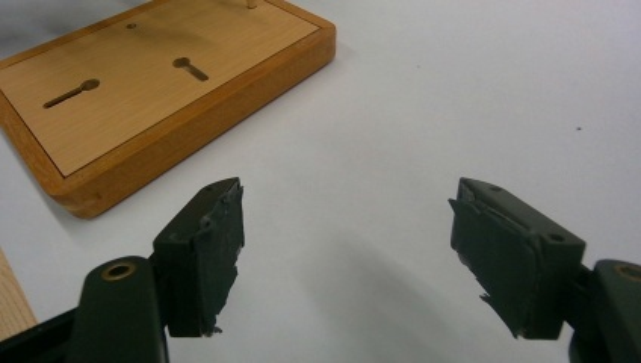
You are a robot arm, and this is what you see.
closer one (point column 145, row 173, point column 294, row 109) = Point column 145, row 173
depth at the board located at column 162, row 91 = 166 mm
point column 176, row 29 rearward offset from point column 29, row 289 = 69 mm
